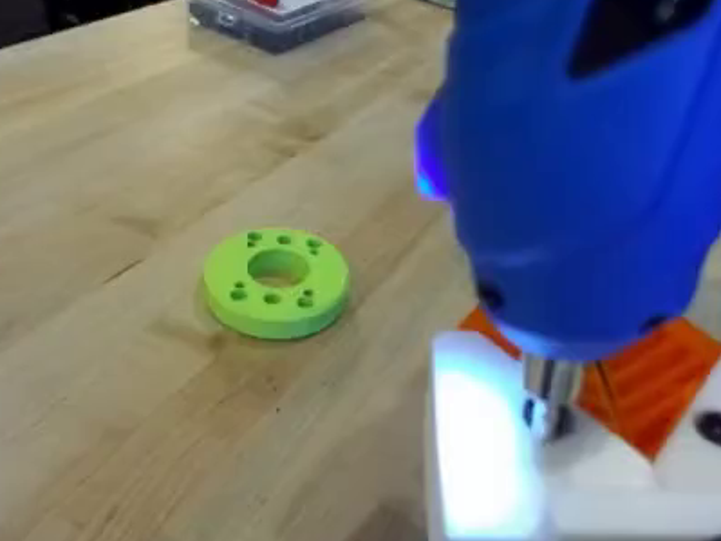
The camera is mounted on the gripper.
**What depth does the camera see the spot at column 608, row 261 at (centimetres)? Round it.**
11

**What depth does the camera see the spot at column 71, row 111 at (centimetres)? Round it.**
57

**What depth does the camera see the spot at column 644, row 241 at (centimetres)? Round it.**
10

